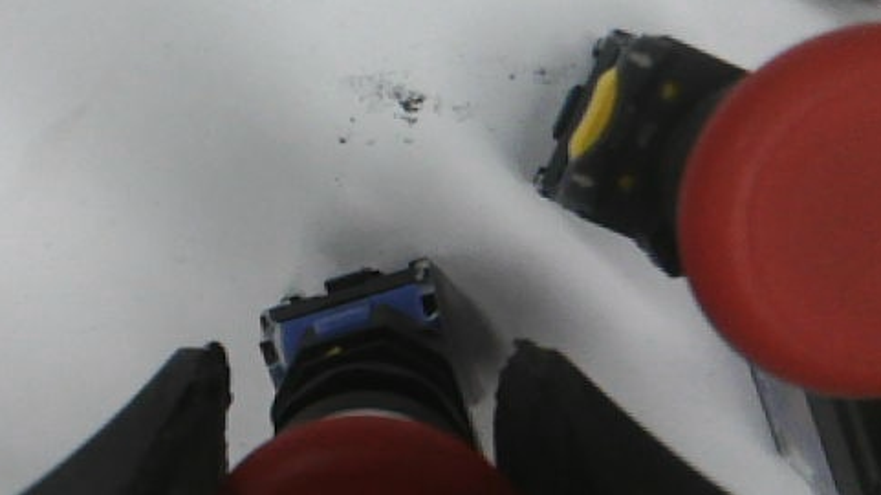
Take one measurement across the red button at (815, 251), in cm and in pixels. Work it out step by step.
Actual size ≈ 3.6 cm
Edge pixels: (815, 39), (815, 389)
Size in the image = 389 - 39 = 350 px
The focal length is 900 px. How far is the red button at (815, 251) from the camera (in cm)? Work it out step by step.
Depth = focal length × actual size / size in the image = 900 × 3.6 / 350 = 9.3 cm
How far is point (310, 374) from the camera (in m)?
0.133
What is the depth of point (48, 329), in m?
0.169
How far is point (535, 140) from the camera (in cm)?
16.4
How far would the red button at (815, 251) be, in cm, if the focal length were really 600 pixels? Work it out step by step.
Depth = focal length × actual size / size in the image = 600 × 3.6 / 350 = 6.2 cm
